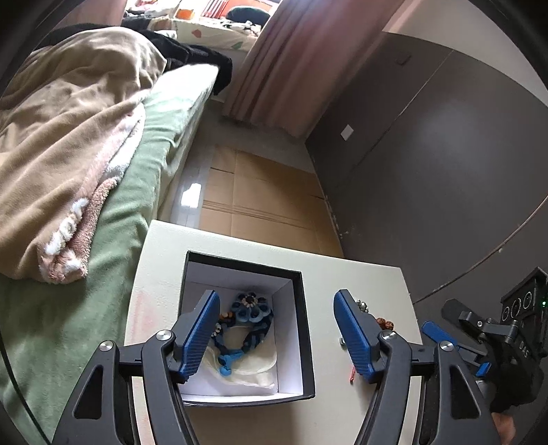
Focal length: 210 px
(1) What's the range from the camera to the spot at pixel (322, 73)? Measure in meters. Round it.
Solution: 1.15 m
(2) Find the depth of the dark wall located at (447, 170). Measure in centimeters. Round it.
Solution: 58 cm
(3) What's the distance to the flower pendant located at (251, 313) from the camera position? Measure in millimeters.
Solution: 189 mm
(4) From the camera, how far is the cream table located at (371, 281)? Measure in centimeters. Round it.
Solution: 32 cm
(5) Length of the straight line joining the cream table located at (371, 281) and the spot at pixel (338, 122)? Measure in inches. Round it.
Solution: 50 in
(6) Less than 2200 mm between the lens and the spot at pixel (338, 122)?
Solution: yes
